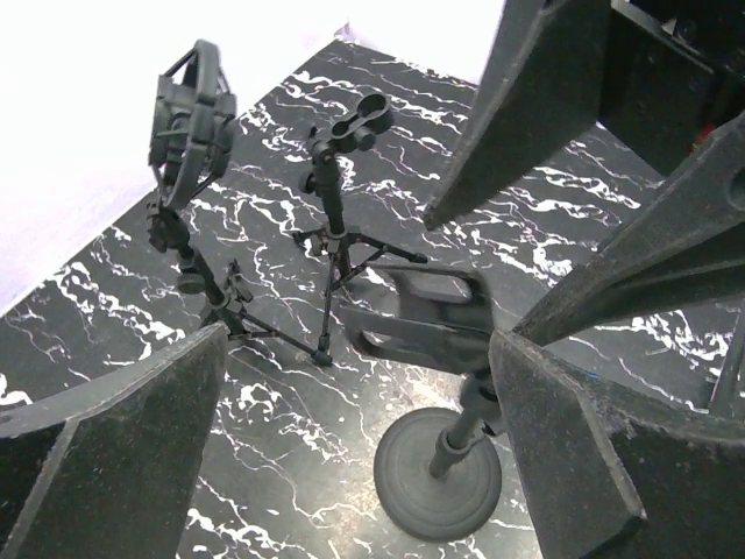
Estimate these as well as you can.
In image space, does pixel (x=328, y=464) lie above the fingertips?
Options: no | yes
no
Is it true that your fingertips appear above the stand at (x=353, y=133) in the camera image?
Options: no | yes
no
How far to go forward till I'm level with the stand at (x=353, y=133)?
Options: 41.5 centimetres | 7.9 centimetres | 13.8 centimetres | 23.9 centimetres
23.9 centimetres
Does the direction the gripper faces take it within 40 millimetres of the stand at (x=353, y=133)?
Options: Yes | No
No
